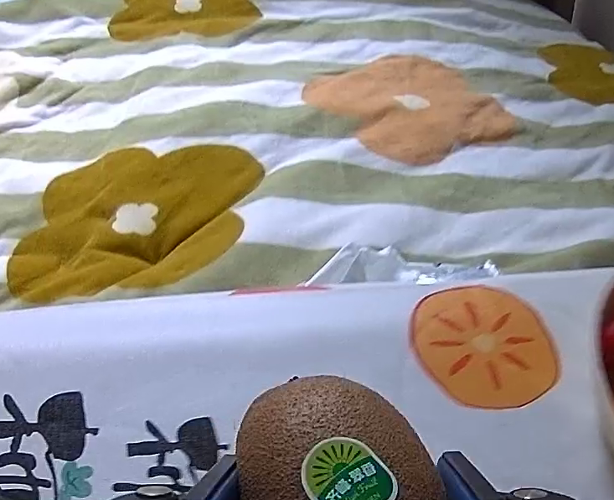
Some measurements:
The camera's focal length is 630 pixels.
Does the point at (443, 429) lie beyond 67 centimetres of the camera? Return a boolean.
False
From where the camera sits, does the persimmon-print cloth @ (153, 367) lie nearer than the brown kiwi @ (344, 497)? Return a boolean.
False
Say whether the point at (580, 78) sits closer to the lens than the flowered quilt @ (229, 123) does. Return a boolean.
False
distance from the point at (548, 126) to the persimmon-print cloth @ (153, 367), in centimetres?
About 72.4 centimetres.
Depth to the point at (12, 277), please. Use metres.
It's 0.598 metres away.
